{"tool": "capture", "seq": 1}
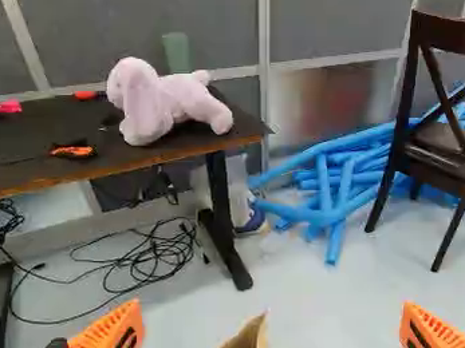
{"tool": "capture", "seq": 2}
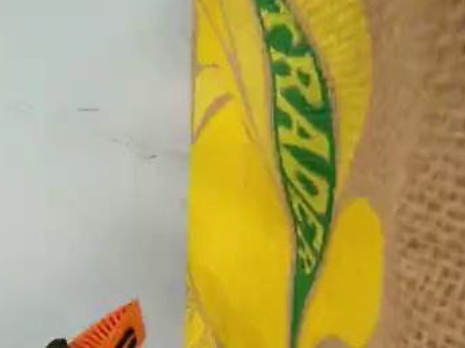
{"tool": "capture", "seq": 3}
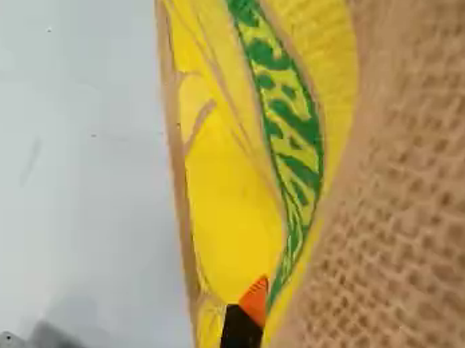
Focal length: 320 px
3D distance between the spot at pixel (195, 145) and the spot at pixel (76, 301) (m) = 0.42
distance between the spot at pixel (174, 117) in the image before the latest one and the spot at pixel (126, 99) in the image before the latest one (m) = 0.05
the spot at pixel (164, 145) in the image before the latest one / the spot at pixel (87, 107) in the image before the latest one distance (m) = 0.08
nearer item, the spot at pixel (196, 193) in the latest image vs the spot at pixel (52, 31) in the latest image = spot at pixel (196, 193) in the latest image
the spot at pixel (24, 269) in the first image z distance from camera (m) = 1.44
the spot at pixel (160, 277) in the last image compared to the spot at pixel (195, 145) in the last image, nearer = spot at pixel (195, 145) in the last image
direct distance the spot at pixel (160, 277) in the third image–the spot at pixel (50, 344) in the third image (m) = 0.23
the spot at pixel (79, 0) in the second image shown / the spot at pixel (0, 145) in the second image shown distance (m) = 0.16
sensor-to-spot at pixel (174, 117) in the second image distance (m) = 0.33
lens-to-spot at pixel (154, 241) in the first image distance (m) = 1.55
